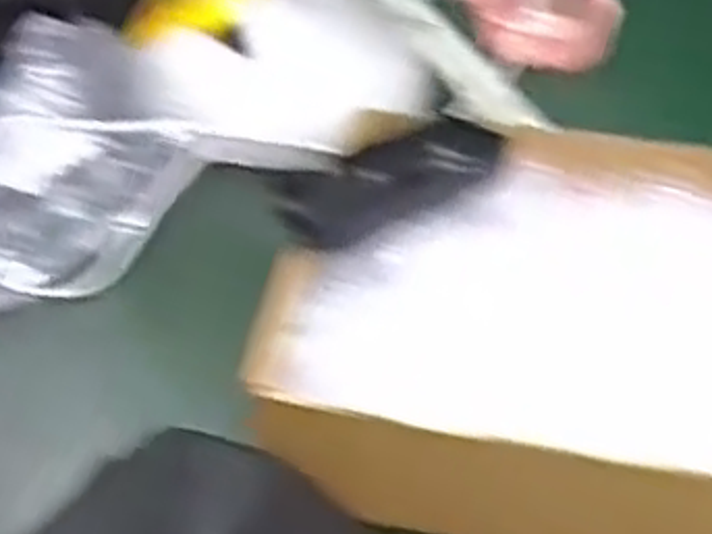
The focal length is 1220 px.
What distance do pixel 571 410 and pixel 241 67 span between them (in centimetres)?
29.1

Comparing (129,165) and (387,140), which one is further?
(129,165)

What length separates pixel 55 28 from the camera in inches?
27.75

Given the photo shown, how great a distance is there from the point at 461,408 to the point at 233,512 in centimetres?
10.3

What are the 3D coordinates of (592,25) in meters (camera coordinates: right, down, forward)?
(0.157, -0.160, 0.807)

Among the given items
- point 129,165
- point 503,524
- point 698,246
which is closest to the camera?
point 503,524

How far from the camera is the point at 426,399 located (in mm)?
486

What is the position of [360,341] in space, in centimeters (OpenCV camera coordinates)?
(0.2, 3.1, 49.9)

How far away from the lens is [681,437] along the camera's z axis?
0.482m

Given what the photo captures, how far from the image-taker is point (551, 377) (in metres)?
0.503

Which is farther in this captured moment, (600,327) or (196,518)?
(600,327)

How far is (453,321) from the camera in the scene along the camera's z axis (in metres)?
0.514

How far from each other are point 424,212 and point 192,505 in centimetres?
17.6

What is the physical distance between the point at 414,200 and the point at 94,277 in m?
0.175

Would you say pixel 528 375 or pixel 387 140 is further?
pixel 387 140

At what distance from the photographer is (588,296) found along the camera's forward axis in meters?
0.525

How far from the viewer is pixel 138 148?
2.198 ft

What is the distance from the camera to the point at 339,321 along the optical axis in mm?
503

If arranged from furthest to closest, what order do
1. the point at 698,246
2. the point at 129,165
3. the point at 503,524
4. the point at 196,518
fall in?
the point at 129,165, the point at 698,246, the point at 503,524, the point at 196,518

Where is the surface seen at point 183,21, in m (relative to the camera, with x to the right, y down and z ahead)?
(-0.098, -0.139, 0.693)

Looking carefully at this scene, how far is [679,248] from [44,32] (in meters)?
0.385

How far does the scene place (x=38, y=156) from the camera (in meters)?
0.651

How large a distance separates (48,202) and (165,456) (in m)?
0.255
